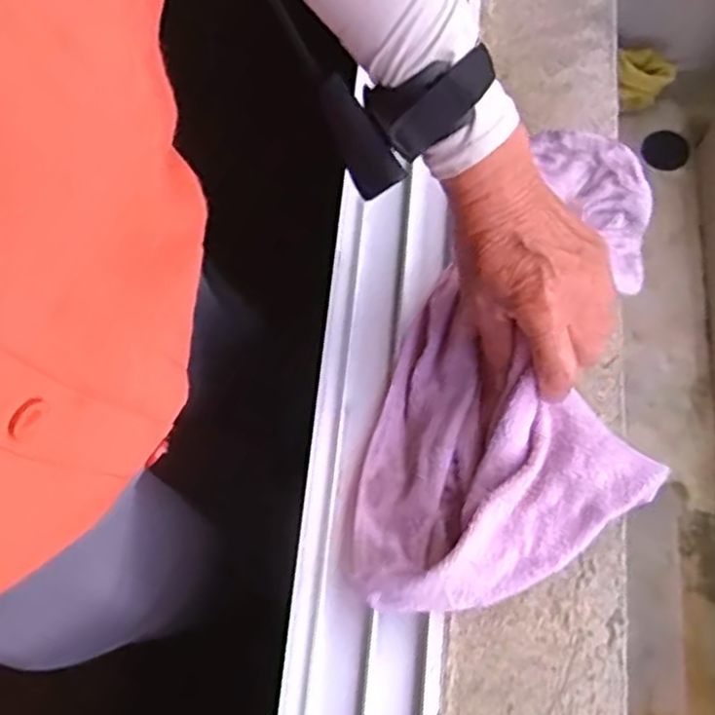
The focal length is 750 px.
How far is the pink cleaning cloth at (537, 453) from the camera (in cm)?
48.2
